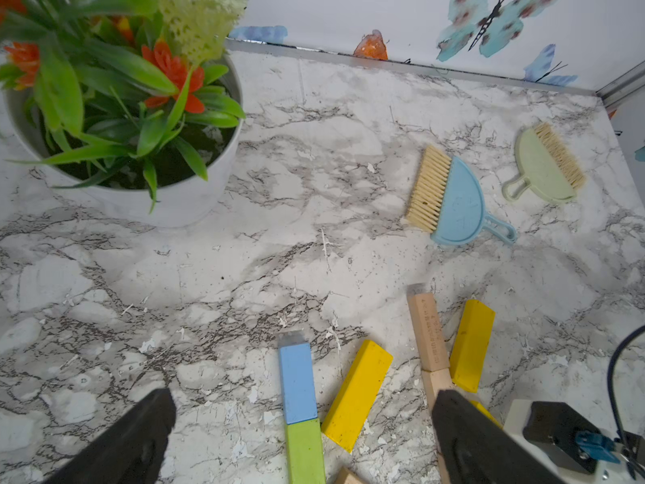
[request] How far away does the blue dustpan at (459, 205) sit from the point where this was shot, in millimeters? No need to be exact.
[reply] 371 mm
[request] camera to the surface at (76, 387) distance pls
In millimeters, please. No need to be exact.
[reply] 199 mm
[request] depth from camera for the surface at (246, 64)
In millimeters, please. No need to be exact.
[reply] 328 mm
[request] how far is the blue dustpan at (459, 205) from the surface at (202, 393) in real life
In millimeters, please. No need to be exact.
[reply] 359 mm
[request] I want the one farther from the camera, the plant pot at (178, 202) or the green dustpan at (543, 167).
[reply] The green dustpan
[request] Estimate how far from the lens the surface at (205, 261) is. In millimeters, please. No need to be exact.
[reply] 255 mm
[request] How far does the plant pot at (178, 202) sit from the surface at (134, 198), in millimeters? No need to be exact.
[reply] 28 mm
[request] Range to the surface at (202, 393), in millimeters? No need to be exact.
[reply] 228 mm
